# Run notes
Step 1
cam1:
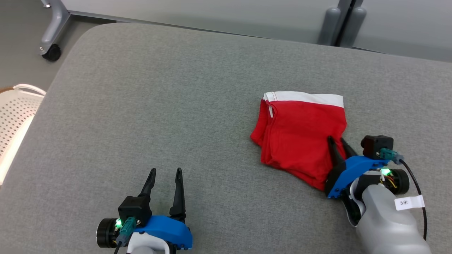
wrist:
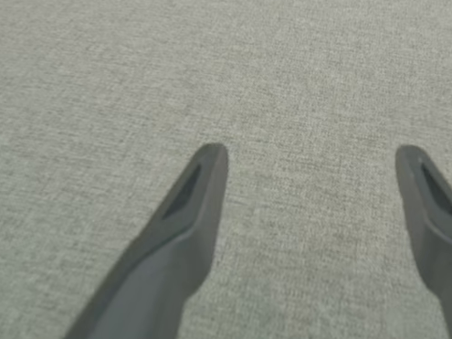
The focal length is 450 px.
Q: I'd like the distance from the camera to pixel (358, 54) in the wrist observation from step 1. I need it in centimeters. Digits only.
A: 20.9
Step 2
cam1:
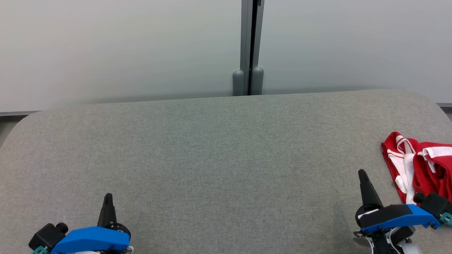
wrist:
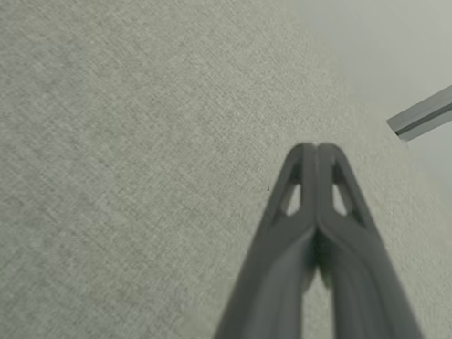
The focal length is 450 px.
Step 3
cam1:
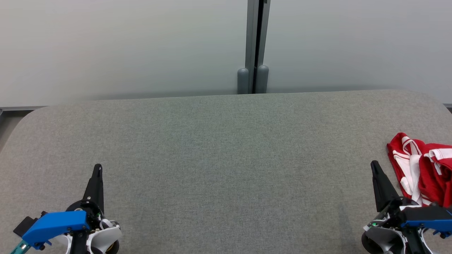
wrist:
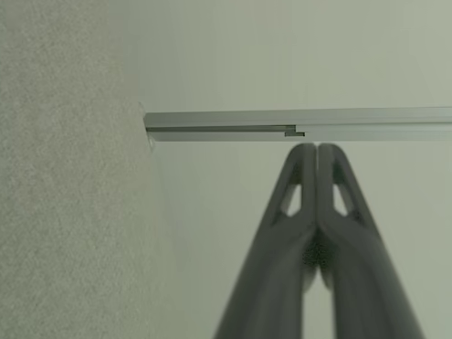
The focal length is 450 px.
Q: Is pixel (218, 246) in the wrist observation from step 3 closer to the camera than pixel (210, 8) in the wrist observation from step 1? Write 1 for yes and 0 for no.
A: 0
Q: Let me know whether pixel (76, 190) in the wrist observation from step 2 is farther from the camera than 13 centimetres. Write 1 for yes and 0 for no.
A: 1
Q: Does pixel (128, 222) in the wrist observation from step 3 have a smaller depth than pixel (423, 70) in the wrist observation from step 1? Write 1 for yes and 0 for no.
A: 0
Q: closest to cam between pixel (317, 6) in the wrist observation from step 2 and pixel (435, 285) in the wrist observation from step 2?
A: pixel (435, 285) in the wrist observation from step 2
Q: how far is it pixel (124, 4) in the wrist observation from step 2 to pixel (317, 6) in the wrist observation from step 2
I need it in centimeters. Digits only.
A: 48.5
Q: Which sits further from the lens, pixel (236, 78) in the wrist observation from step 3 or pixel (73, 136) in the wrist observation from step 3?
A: pixel (236, 78) in the wrist observation from step 3
